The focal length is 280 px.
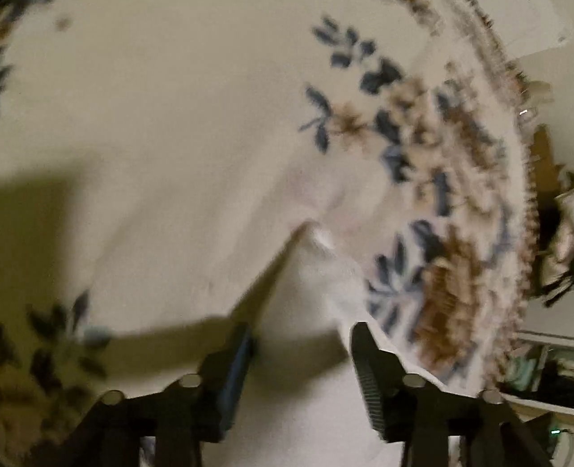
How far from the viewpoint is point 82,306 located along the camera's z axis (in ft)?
0.320

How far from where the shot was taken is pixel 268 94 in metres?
0.132

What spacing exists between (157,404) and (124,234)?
73 mm

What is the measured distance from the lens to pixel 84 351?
9.7 cm

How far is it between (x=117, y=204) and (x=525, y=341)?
2962mm

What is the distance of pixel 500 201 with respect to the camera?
31.2 cm

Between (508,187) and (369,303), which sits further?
(508,187)

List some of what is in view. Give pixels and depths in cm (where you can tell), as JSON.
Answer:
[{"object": "white pants", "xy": [298, 423]}, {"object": "floral blanket", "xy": [163, 132], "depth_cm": 11.1}]

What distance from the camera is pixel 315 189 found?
14.4 cm

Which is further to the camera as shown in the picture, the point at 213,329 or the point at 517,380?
the point at 517,380

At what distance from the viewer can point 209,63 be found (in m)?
0.119

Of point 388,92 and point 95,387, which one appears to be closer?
point 95,387

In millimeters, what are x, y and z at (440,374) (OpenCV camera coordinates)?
(154, 139, 220)

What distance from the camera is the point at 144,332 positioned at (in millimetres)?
111

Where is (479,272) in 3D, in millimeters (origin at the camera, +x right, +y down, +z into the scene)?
(218, 39, 256)

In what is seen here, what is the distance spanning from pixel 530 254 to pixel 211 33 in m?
0.679

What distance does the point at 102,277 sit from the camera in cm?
10.2

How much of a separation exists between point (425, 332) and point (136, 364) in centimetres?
21.0
